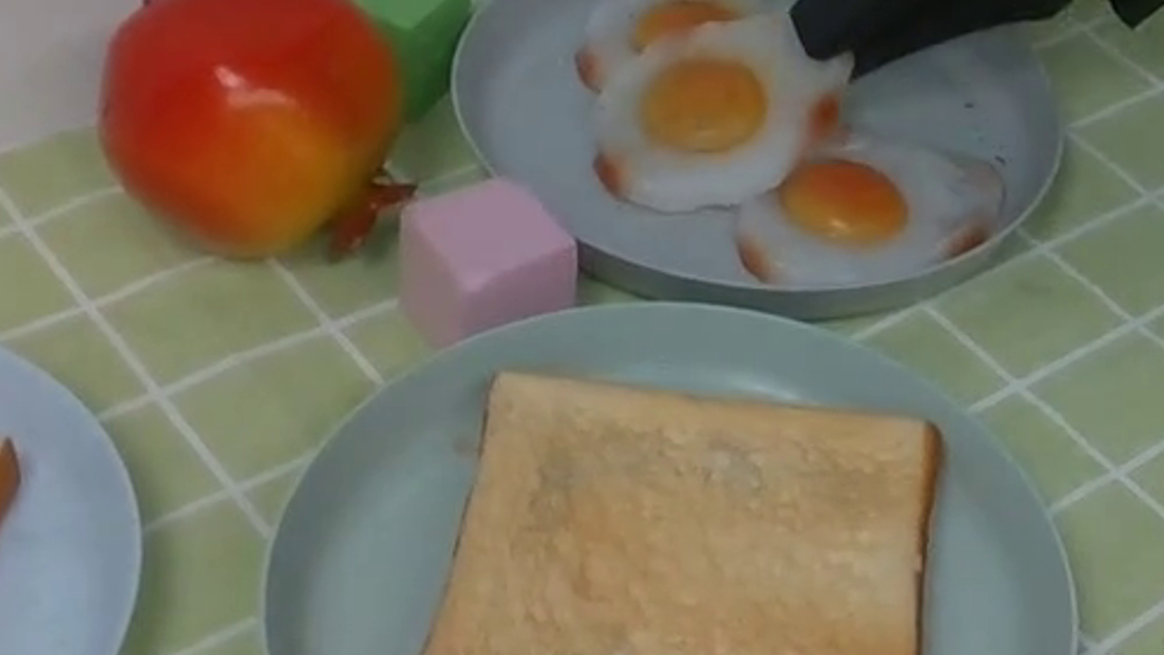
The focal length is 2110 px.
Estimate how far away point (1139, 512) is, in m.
0.576
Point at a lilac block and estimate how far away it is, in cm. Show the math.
Position in the image: (493, 266)
Opposite edges: (403, 282), (563, 231)
Apparent size = sqrt((563 - 403)^2 + (282 - 231)^2) = 168 px
Actual size ≈ 4.6 cm
Distance from the camera = focal length * actual size / apparent size = 2110 * 4.6 / 168 = 57.8 cm
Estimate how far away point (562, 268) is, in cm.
56.3
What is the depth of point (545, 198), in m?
0.622
